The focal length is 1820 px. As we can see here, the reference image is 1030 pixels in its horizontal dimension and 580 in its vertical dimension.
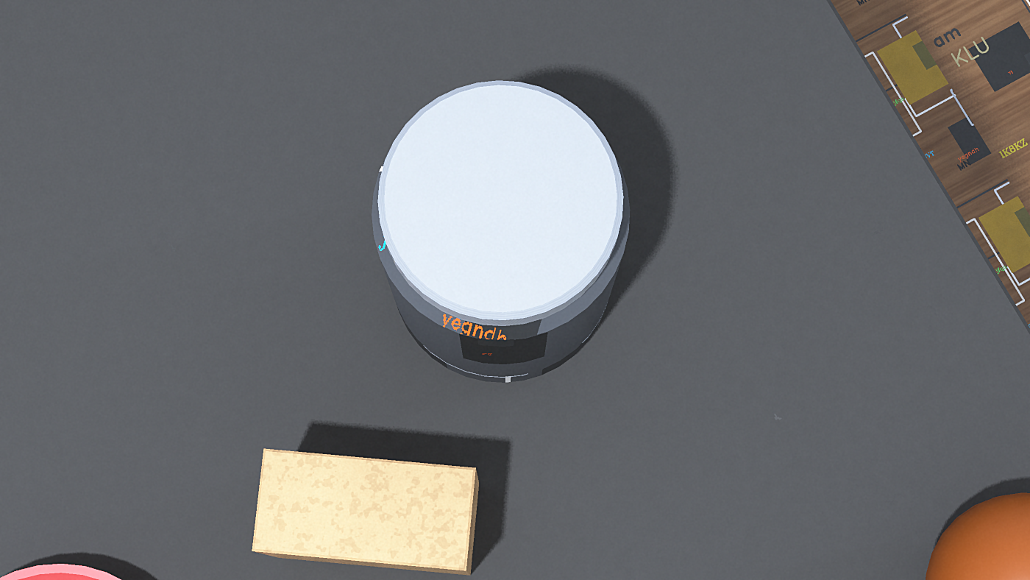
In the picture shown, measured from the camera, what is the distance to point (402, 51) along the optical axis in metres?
0.672

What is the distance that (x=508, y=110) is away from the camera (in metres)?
0.536

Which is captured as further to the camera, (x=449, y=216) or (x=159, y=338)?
(x=159, y=338)

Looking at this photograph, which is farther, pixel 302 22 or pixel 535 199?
pixel 302 22

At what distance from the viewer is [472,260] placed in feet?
1.734

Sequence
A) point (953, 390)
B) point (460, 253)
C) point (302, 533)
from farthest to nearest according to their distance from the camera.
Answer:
point (953, 390)
point (302, 533)
point (460, 253)

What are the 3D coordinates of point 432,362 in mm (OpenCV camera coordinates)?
(-30, 26, 652)

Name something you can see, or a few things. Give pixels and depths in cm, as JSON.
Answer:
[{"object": "box", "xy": [366, 511], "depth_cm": 57.3}]

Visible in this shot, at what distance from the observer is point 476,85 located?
1.767 ft

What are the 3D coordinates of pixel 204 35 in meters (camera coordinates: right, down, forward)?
(-0.115, -0.094, 0.673)

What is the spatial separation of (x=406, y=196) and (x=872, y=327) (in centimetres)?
20.6

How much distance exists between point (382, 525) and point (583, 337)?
0.324 ft

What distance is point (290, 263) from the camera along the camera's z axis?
2.159 feet

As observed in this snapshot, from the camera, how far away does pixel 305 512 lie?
0.573 meters

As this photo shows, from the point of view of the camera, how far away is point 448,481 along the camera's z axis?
1.885 ft

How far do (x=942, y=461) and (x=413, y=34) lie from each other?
0.807 ft

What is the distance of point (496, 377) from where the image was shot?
0.631m

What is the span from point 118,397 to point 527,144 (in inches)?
7.94
